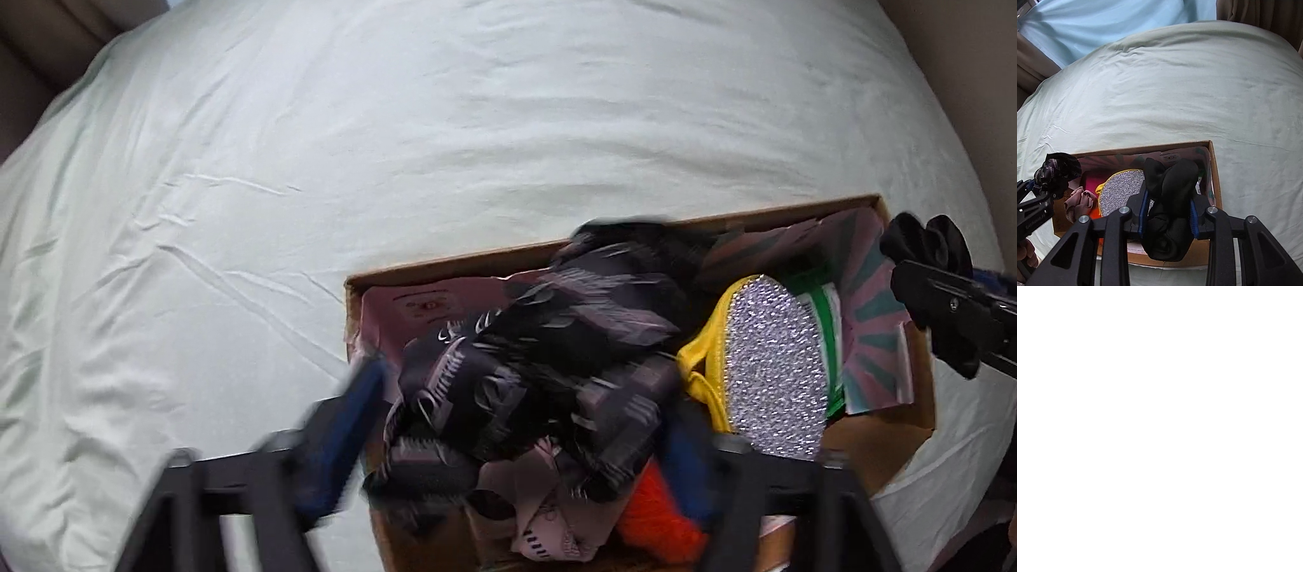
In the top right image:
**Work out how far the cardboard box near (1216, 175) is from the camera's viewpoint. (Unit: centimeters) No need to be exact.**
Approx. 14 centimeters.

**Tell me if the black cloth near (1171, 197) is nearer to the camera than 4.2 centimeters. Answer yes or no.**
No.

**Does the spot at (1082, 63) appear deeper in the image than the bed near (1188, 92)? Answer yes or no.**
Yes.

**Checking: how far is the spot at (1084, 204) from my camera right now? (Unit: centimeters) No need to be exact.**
Approx. 20 centimeters.

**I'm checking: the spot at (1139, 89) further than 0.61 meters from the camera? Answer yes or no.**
No.

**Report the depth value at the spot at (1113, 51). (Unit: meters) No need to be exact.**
Approx. 0.45 meters.

